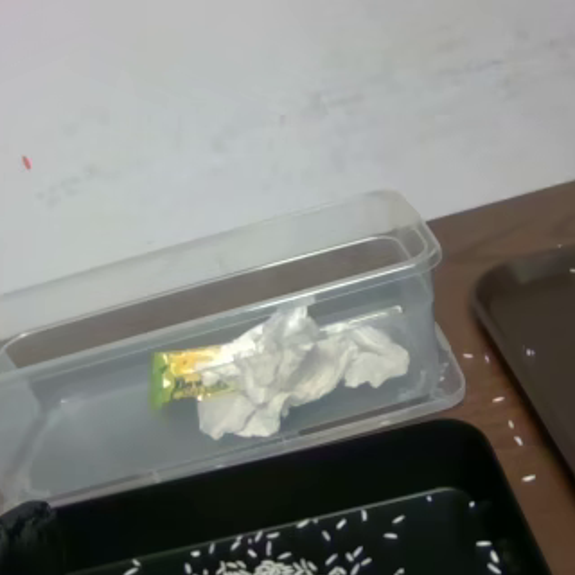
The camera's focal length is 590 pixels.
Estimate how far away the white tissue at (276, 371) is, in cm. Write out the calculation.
True size ≈ 11.9 cm
Opposite edges: (197, 407), (373, 329)
Size in the image = sqrt((373 - 197)^2 + (407 - 329)^2) = 193 px
Distance from the camera = focal length * true size / size in the image = 590 * 11.9 / 193 = 36.4 cm
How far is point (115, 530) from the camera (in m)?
0.311
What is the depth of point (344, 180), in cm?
59.4
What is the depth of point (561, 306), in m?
0.425
